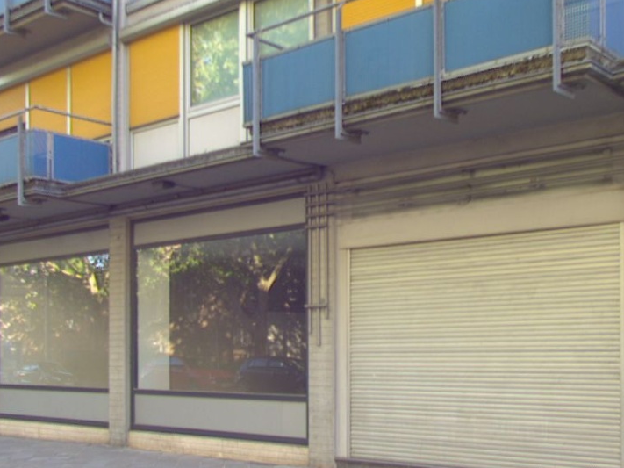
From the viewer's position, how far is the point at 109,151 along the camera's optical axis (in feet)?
44.2

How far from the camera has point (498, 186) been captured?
29.8 ft

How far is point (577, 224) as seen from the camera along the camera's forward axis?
8.66m

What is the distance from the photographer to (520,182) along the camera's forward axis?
29.2 ft

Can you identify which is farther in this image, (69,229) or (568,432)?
(69,229)

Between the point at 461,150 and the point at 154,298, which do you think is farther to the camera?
the point at 154,298

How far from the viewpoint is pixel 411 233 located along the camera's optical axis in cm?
989

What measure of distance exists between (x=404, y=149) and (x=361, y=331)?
2111 millimetres

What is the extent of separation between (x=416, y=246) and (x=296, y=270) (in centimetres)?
1099

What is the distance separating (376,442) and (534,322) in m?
2.34

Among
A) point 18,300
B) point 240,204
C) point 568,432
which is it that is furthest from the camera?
point 18,300

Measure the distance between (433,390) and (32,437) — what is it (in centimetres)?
801

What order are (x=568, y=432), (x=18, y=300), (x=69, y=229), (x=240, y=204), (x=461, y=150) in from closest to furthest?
(x=568, y=432) < (x=461, y=150) < (x=240, y=204) < (x=69, y=229) < (x=18, y=300)

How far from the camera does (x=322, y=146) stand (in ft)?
31.7

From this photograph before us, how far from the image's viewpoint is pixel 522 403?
28.9 ft

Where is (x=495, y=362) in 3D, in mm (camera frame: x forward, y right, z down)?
(9063, 1908, 1296)

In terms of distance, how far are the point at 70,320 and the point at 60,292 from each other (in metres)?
0.58

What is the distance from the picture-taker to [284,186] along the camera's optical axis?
36.3 feet

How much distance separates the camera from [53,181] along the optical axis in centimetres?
1255

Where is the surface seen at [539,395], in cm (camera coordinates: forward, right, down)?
(872, 228, 158)

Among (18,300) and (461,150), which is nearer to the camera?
(461,150)

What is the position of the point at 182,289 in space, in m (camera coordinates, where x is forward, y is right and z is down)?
(19.08, -2.84, 1.19)

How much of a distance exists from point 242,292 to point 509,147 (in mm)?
12213
